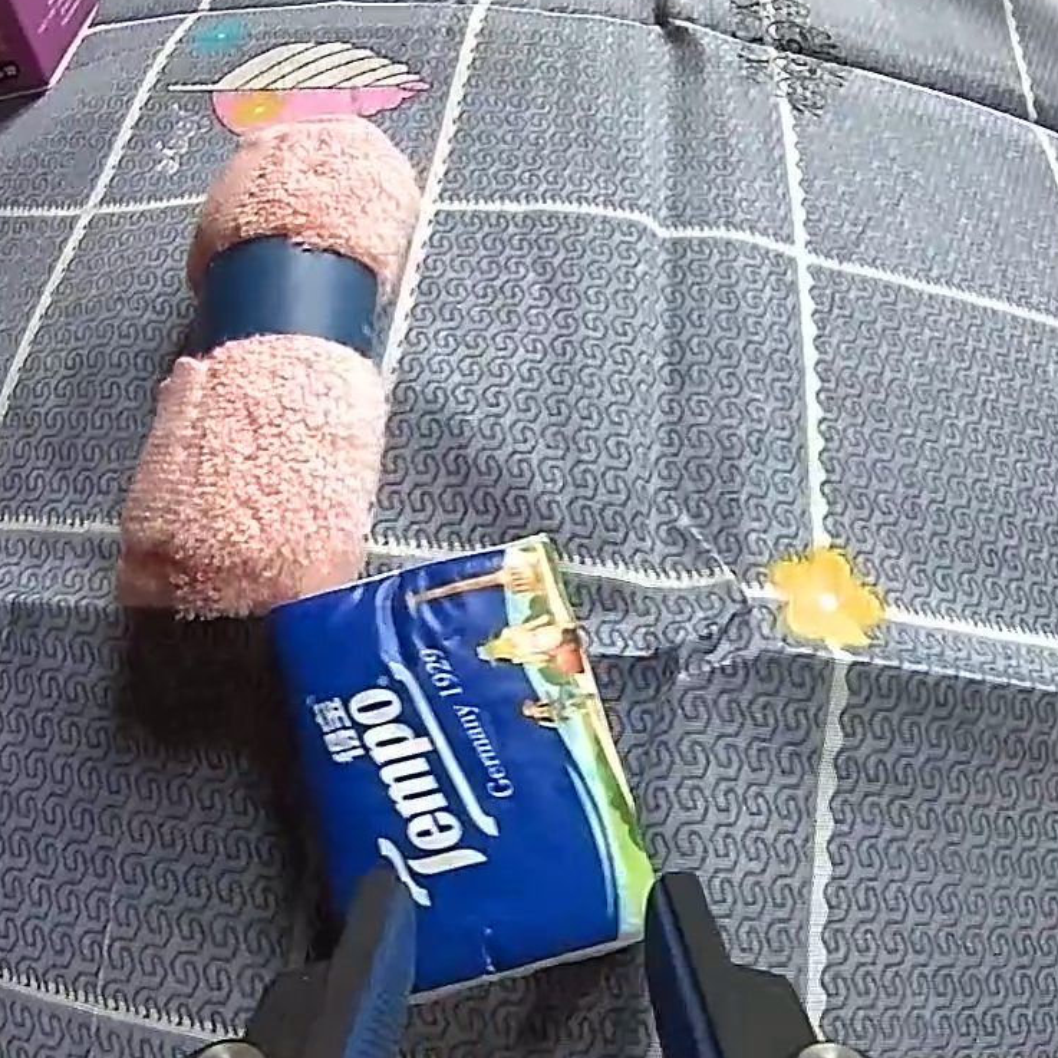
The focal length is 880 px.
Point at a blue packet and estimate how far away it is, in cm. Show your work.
Location: (447, 704)
Endpoints: (409, 569), (514, 972)
Apparent size = sqrt((514 - 409)**2 + (972 - 569)**2) = 416 px
Actual size ~ 7.1 cm
Distance = focal length * actual size / apparent size = 880 * 7.1 / 416 = 15.0 cm
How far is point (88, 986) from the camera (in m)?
0.151
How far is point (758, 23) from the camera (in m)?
0.243
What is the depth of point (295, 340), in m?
0.158
